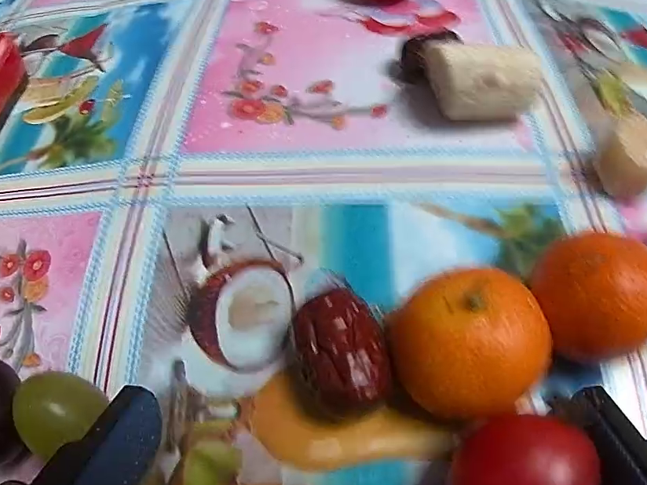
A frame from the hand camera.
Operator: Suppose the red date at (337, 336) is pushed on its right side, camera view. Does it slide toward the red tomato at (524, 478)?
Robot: no
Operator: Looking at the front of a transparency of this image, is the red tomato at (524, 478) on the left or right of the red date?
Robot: right
